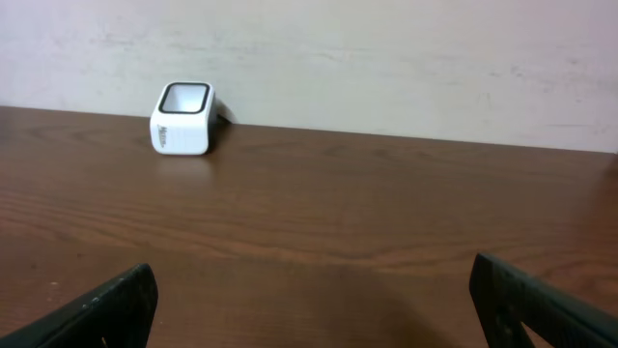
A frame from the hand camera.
Range to pixel (345, 282)?
297 mm
Range to pixel (76, 151)?
490 mm
Range to pixel (340, 57)?
525 mm
Range to pixel (572, 152)?
566 mm
